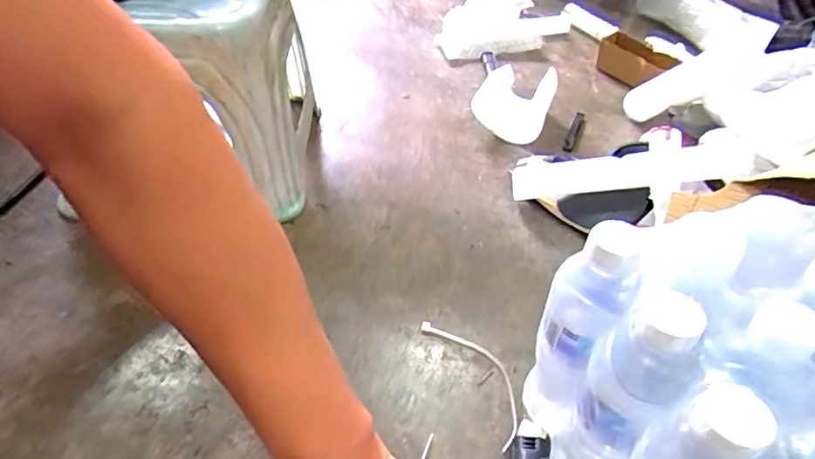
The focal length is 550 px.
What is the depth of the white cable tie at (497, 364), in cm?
51.5
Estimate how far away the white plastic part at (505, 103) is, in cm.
83.8
